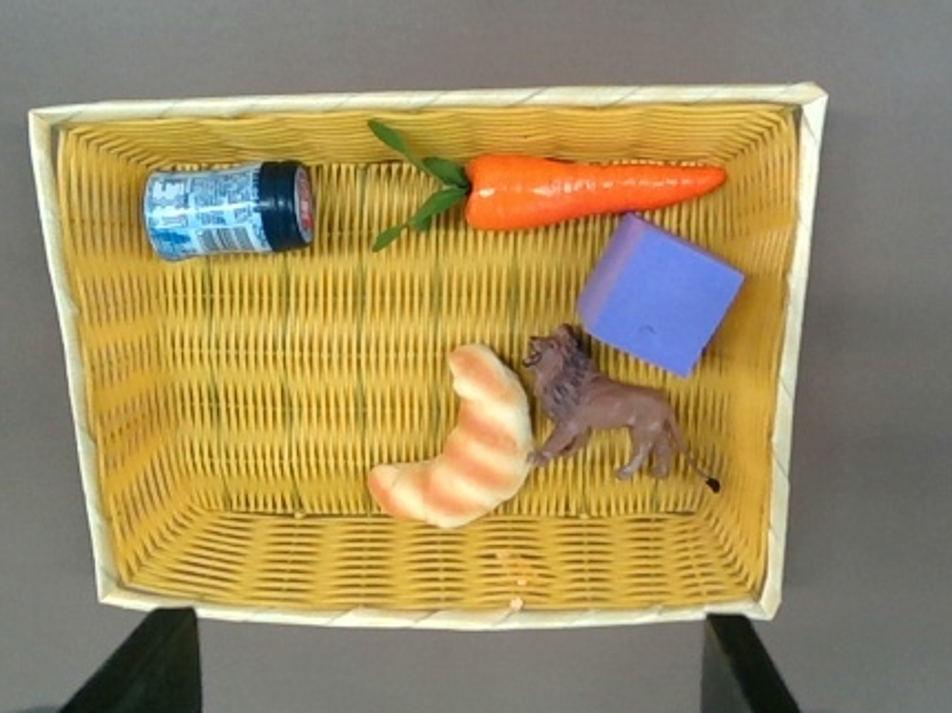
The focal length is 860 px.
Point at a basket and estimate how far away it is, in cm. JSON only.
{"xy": [242, 384], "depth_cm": 51.5}
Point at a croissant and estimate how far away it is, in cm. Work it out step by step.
Location: (479, 470)
Edges: (418, 520), (515, 376)
Size in pixels = √((515 − 418)² + (520 − 376)²) = 174 px
Real size ≈ 10.3 cm
Depth = focal length × real size / size in pixels = 860 × 10.3 / 174 = 50.9 cm
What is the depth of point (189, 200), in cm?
44.3
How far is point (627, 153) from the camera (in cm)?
46.5
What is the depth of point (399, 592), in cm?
48.7
